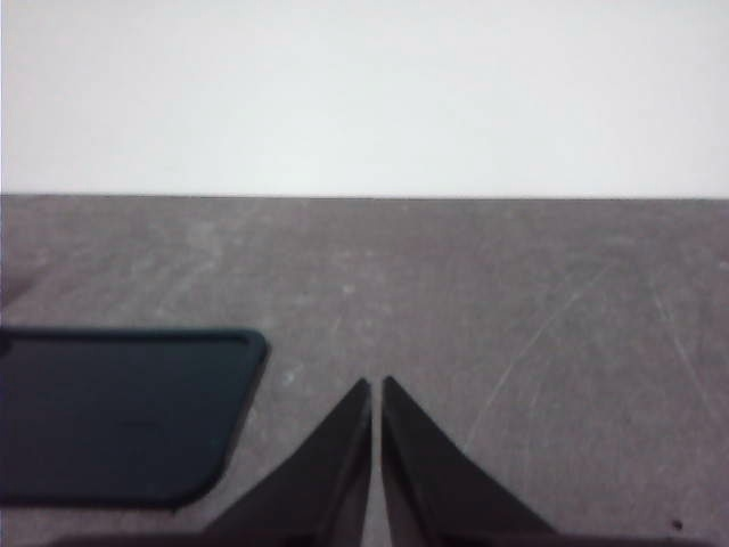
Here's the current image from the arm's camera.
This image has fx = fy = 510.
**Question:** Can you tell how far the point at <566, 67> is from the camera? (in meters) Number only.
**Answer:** 0.631

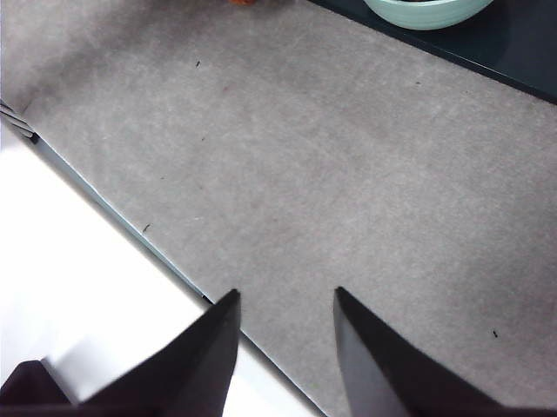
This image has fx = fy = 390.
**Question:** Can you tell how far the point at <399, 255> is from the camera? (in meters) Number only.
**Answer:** 0.267

